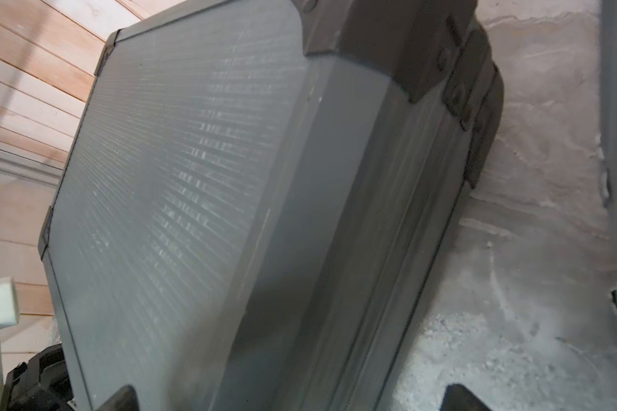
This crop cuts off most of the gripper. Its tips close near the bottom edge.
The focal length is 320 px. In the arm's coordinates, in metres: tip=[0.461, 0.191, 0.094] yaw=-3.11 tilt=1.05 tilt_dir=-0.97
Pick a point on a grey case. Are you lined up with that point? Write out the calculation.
Grey case: pixel (292, 115)
Where the gripper would land if lowered vertically: (296, 404)
Offset right in the image ≈ 0.021 m
Offset up in the image ≈ 0.071 m
Image right, in the arm's axes = (cos(yaw), sin(yaw)) = (cos(-3.11), sin(-3.11)) = (-1.000, -0.032)
Image up, in the arm's axes = (-sin(yaw), cos(yaw)) = (0.032, -1.000)
Move = offset right · image right + offset up · image up = 0.021 · (-1.000, -0.032) + 0.071 · (0.032, -1.000) = (-0.019, -0.072) m
Target = tip + move = (0.461, 0.191) + (-0.019, -0.072) = (0.442, 0.119) m
Length of the move = √((-0.019)² + (-0.072)²) = 0.074 m
Lined up (within 0.02 m)? 0.074 ≥ 0.02, so no
